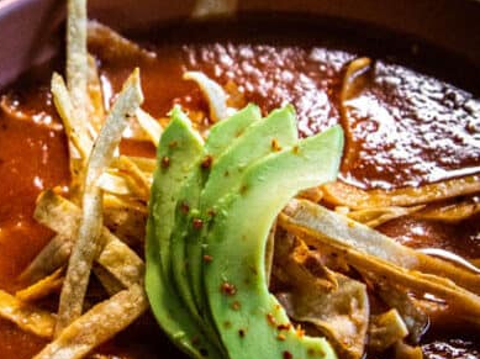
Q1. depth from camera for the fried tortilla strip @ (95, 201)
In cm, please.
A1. 40.2 centimetres

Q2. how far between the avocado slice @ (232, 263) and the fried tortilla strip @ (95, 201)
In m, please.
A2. 0.038 metres

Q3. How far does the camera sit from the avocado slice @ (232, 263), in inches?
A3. 14.9 inches

